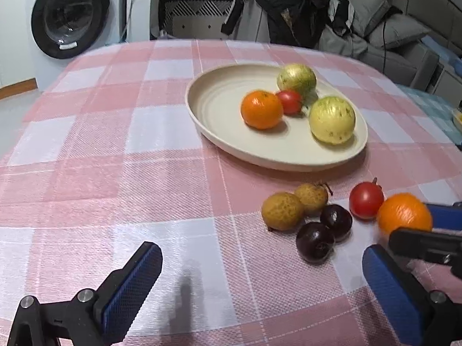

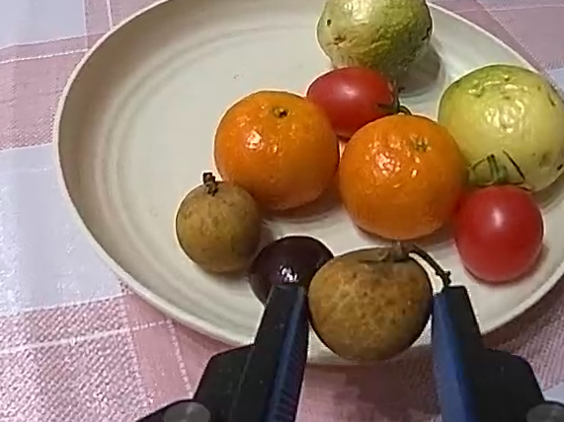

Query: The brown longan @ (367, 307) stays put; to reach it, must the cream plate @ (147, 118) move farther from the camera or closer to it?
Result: closer
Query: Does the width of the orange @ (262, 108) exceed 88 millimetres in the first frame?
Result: nope
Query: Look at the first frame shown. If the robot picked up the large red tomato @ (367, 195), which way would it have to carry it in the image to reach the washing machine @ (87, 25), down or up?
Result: up
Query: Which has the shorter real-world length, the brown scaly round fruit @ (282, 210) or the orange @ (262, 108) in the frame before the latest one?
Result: the brown scaly round fruit
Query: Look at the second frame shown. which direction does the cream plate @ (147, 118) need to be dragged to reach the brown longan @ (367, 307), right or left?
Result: right
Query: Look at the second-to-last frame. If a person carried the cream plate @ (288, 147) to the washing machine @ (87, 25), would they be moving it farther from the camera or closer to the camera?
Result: farther
